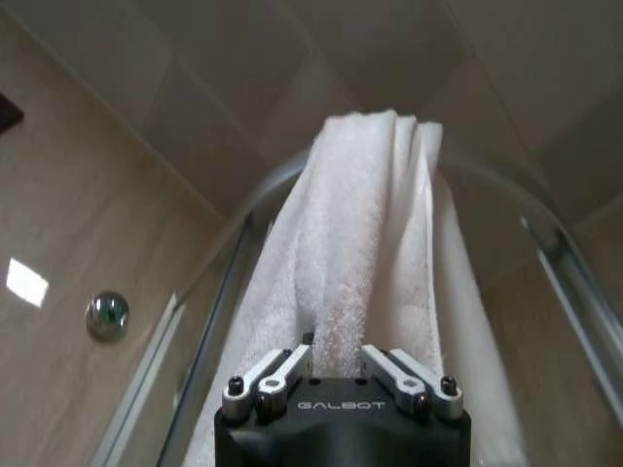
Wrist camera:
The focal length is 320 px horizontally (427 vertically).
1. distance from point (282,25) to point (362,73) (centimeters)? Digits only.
23
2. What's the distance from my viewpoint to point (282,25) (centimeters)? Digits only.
84
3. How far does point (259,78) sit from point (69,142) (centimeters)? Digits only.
57
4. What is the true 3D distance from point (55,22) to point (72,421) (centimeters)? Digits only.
86
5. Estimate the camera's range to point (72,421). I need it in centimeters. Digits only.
67
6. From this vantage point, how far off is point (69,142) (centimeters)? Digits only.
91
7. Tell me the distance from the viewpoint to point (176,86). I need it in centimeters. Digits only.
97
